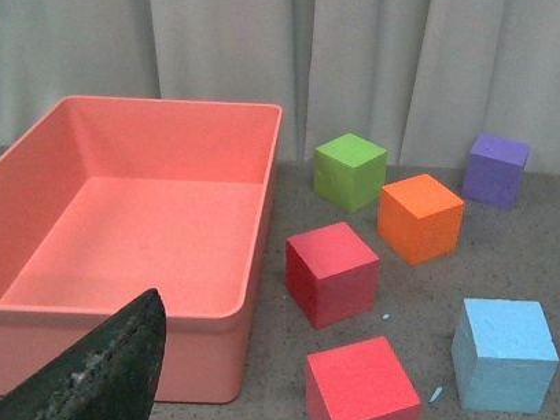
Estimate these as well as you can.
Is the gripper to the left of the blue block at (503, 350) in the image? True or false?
true
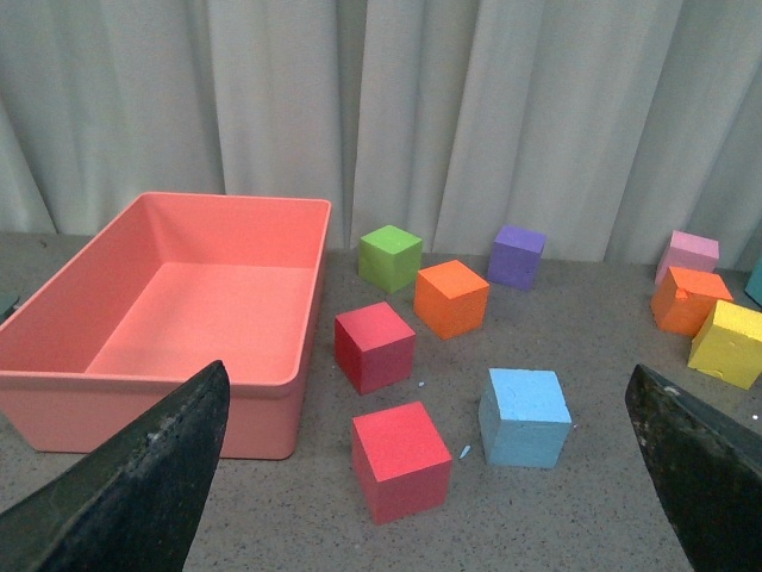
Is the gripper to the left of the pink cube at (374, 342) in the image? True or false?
false
